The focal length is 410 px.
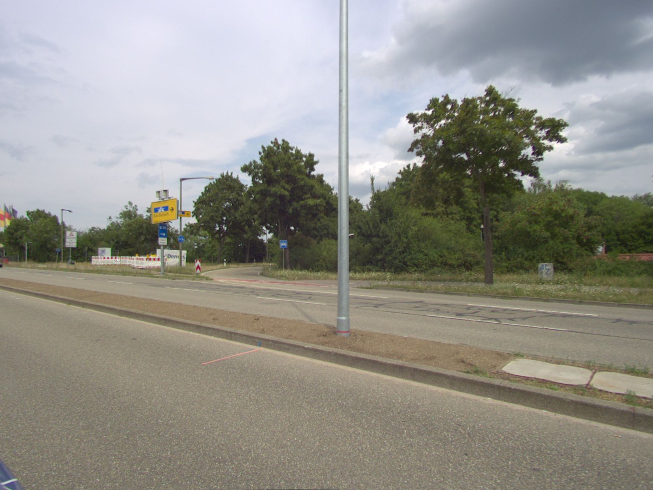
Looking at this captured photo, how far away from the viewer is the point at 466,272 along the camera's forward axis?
25.9 m

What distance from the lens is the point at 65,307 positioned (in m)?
10.2

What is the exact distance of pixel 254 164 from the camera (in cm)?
3434

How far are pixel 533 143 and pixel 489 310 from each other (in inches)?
286

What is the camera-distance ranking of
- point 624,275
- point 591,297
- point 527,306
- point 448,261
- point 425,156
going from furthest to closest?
point 448,261 > point 624,275 > point 425,156 > point 591,297 > point 527,306

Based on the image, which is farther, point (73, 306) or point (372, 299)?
point (372, 299)

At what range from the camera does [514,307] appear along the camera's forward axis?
12481 mm

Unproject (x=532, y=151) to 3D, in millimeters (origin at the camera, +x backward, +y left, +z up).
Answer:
(-17746, -8642, 3806)

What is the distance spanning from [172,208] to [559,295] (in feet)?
70.0

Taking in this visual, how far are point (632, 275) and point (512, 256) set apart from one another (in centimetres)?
615

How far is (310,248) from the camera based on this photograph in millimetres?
44174

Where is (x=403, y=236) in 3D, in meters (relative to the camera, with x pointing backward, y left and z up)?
(-28.16, -5.23, 0.60)

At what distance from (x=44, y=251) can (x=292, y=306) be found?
78.1m

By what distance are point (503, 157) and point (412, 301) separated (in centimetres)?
767

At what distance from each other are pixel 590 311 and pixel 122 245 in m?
74.9

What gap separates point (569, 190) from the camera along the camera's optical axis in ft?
157

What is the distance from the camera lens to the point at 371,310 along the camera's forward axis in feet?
34.8

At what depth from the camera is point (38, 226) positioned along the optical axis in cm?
7010

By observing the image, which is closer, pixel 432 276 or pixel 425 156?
pixel 425 156

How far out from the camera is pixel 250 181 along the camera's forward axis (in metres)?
35.2

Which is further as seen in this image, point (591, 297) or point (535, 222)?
point (535, 222)

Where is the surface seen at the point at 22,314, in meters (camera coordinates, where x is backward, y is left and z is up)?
(-9.37, 7.36, -1.62)

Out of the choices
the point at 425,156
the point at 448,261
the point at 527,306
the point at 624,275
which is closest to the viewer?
the point at 527,306
